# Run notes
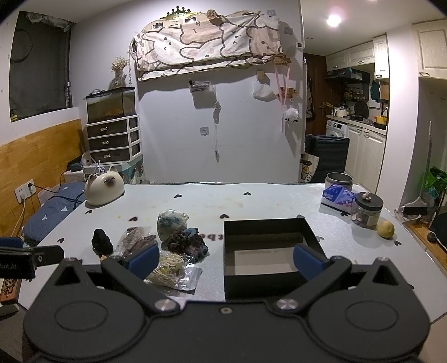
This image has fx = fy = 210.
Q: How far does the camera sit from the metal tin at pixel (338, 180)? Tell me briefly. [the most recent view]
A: 0.714 m.
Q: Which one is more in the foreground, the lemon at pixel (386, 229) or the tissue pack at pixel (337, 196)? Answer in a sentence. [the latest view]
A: The lemon is closer to the camera.
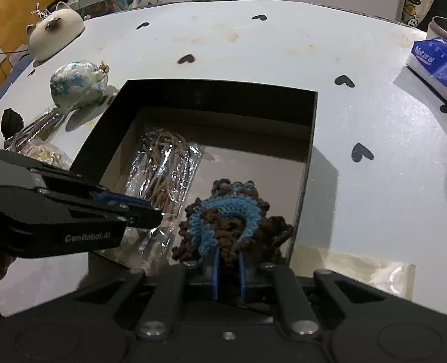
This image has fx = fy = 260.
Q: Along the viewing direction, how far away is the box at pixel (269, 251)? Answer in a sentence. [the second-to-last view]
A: That's 0.484 m.
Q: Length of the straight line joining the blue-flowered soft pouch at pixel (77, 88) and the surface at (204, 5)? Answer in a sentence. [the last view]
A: It comes to 0.353 m.
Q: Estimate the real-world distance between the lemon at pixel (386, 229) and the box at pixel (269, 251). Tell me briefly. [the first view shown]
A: 0.365 m
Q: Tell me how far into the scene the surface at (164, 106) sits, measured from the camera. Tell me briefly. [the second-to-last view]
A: 1.305 m or so.
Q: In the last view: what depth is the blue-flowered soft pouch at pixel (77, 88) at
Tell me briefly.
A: Looks like 0.319 m.
